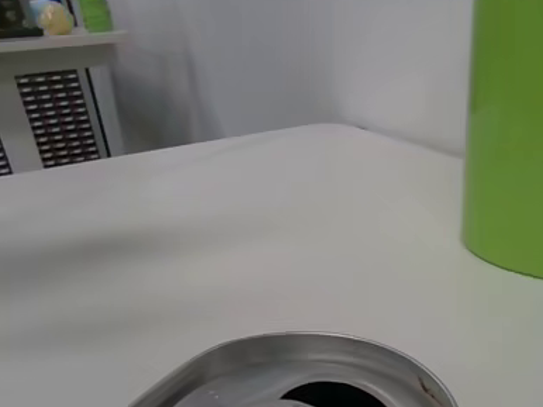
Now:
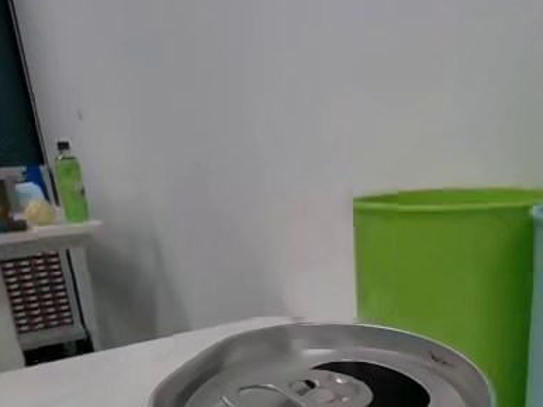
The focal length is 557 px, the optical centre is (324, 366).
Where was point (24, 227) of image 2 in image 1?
[40, 35]
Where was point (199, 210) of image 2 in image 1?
[239, 4]
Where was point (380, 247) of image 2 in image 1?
out of view
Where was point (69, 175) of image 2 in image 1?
out of view
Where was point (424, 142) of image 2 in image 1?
out of view
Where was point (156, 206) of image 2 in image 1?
[188, 10]
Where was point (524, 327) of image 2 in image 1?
out of view
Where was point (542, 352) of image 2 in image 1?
out of view
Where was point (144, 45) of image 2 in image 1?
out of view
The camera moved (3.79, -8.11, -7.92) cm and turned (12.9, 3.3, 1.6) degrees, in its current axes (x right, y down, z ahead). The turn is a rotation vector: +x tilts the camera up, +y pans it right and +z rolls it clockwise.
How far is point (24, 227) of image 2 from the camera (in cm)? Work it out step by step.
Same point in image 1: (40, 35)
Lens distortion: too large to triangulate
Depth ≈ 139.8 cm
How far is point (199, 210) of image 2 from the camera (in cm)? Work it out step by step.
Same point in image 1: (239, 4)
Lens distortion: too large to triangulate
Depth ≈ 117.9 cm
